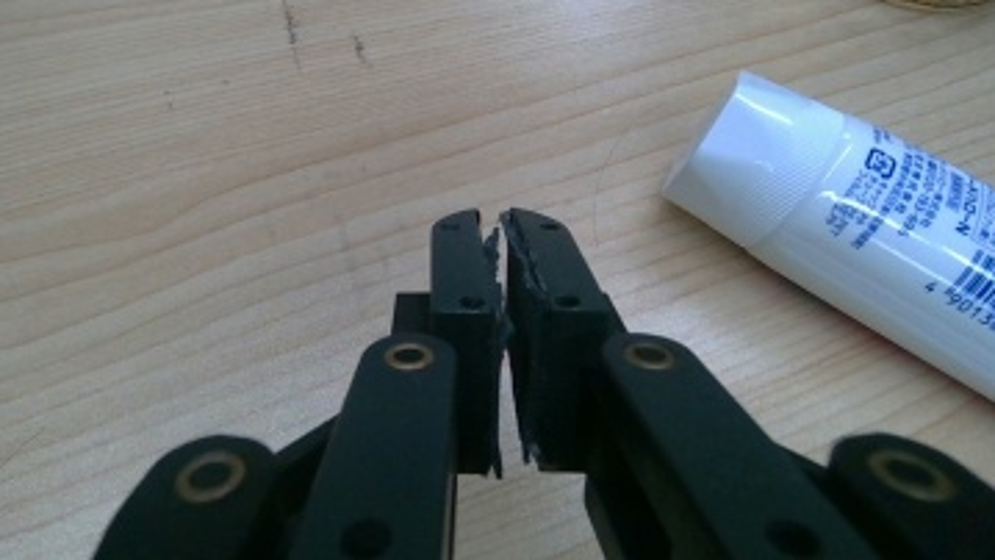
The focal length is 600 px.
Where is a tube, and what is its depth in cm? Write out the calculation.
Location: (863, 217)
Endpoints: (836, 307), (928, 152)
Span in pixels = √((928 − 836)² + (307 − 152)²) = 180 px
Actual span ≈ 3.9 cm
Distance from the camera = focal length × actual span ÷ span in pixels = 600 × 3.9 ÷ 180 = 13.0 cm
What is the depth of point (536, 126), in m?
0.184
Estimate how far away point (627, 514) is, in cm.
6.8
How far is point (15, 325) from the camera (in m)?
0.153
